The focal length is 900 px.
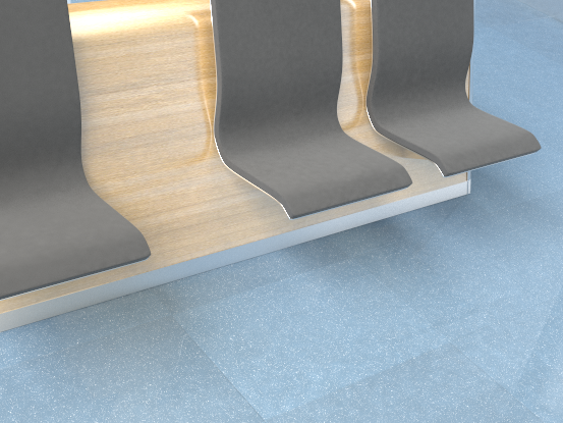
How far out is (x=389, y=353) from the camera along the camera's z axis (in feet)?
9.08

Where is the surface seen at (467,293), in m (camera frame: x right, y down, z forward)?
(0.64, 0.28, 3.11)

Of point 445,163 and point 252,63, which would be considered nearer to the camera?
point 252,63

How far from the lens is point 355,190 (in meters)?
2.77

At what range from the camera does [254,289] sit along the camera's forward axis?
292 cm

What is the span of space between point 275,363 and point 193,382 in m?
0.26

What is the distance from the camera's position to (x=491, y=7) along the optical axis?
5778 millimetres

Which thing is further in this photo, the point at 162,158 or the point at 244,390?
the point at 162,158

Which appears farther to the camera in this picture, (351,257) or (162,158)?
(351,257)

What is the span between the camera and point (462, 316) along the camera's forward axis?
2991 mm

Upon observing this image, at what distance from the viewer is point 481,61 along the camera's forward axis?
4.97 meters

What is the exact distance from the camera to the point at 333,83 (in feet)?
10.0

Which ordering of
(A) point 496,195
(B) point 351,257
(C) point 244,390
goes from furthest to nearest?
(A) point 496,195 > (B) point 351,257 > (C) point 244,390

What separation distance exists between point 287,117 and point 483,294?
0.91m

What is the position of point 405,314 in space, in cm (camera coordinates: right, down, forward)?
(40, 34, 295)

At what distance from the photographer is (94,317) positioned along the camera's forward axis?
267 cm

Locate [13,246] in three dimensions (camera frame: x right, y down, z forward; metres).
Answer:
(-0.67, 0.09, 2.23)

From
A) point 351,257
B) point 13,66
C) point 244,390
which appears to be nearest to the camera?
point 13,66

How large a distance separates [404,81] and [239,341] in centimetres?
118

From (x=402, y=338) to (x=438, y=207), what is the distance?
87cm

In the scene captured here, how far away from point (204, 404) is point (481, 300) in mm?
1120

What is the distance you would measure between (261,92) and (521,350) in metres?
1.17

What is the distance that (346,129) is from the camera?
127 inches
